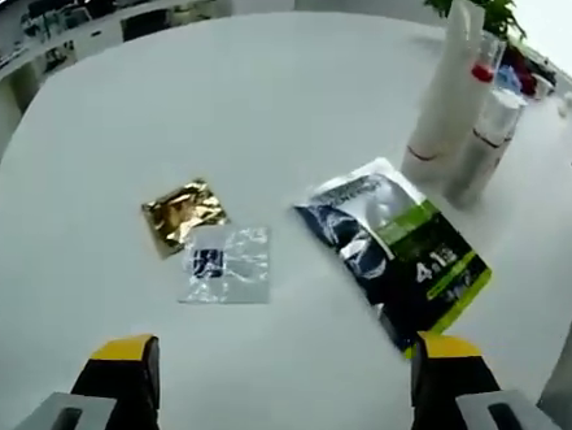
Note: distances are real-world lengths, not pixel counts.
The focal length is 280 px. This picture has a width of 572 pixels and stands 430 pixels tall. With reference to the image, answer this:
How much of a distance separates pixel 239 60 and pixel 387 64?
0.311 m

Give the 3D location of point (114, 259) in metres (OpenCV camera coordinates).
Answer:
(-0.138, 0.035, 0.189)

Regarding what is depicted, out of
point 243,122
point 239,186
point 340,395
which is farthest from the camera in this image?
point 243,122

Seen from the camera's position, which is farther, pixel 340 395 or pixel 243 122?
pixel 243 122

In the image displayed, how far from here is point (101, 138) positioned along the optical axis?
11.61 inches

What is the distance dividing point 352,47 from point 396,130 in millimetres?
381

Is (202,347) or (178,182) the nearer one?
(202,347)

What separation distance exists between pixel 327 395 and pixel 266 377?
3.9 centimetres

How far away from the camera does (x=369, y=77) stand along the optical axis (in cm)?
43.4

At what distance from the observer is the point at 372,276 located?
0.187m

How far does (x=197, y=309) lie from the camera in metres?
0.171

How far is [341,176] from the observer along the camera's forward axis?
25.5 cm

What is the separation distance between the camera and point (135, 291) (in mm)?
174

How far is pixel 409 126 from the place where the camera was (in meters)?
0.331

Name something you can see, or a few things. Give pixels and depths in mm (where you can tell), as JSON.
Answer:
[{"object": "clear sachet", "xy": [226, 264]}, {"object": "gold sachet", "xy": [182, 213], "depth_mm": 221}]

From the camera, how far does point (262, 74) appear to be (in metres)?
0.410

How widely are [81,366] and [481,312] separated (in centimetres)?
30.8

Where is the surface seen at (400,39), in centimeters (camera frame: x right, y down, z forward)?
(38.2, -58.1, 71.9)
